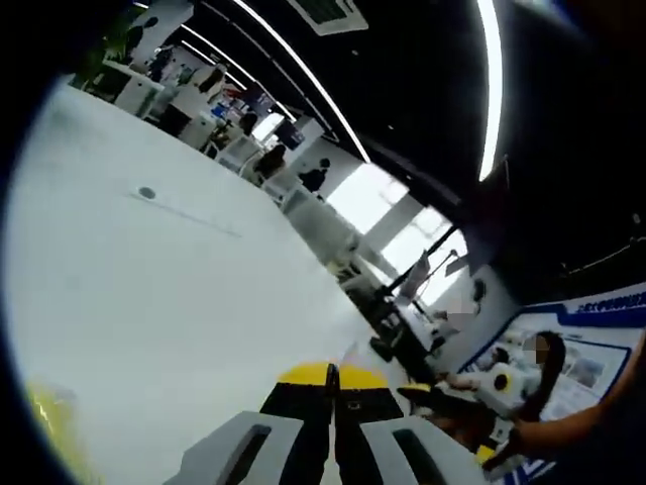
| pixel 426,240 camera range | 4.2 m |
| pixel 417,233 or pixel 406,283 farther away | Pixel 417,233 |
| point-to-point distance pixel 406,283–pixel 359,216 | 4.2 m |
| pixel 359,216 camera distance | 4.9 m |
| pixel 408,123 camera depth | 2.8 m |
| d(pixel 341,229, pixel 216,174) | 0.6 m |
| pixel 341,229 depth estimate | 1.0 m |
